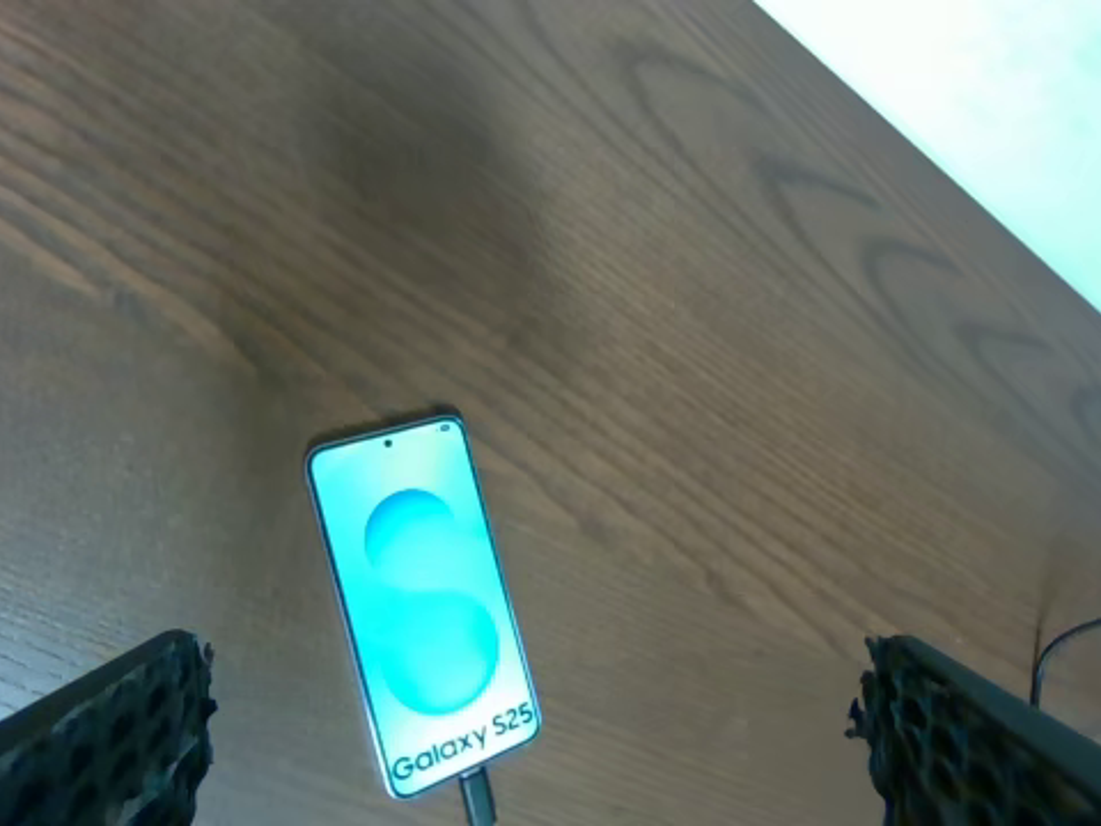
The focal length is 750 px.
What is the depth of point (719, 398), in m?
0.41
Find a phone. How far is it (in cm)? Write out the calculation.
Pixel: (393, 478)
Opposite edges: (382, 430), (467, 769)
Span in pixels = sqrt((467 - 382)^2 + (769 - 430)^2) = 349 px
Physical span ≈ 14.5 cm
Depth = focal length * physical span / span in pixels = 750 * 14.5 / 349 = 31.2 cm
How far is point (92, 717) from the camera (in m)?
0.07
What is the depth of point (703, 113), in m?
0.43
